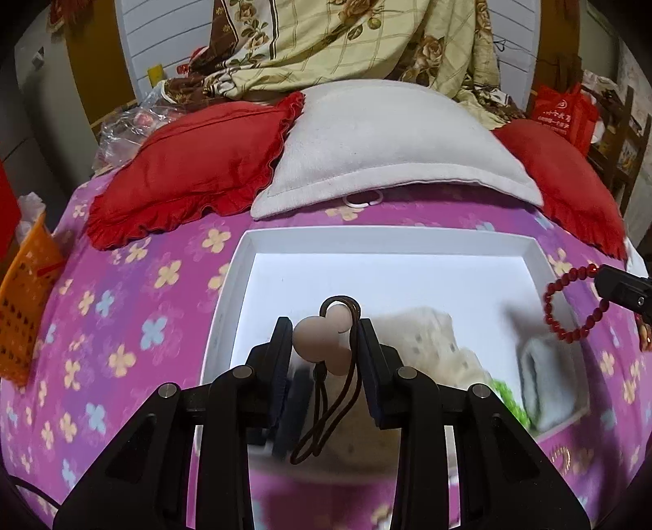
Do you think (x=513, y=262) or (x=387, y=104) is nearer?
(x=513, y=262)

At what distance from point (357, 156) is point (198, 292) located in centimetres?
23.3

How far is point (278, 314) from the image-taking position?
0.731 feet

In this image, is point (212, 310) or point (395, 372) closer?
point (395, 372)

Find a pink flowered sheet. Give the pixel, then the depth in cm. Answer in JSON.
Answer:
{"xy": [122, 310], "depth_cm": 22.9}

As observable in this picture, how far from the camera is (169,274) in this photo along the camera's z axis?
25.9 centimetres

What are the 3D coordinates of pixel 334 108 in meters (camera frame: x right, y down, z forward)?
(0.016, -0.217, 0.295)

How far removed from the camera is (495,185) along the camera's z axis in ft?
0.87

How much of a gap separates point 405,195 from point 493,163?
5.50 inches

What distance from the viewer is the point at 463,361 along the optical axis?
15.4 cm

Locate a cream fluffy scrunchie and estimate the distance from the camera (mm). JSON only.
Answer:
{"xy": [424, 338], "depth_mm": 153}

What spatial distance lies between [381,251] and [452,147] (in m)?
0.17

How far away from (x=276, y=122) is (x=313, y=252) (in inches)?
8.08

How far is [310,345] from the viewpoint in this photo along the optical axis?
118 millimetres

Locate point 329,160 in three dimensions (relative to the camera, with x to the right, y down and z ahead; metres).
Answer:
(0.008, -0.123, 0.273)

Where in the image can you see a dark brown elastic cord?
(353,358)

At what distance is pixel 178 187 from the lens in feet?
0.97

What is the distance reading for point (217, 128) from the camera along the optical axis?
309 millimetres

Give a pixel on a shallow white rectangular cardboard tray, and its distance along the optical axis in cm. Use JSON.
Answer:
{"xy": [245, 245], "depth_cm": 24.1}

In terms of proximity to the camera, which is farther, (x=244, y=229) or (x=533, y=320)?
(x=244, y=229)

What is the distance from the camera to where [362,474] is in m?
0.12
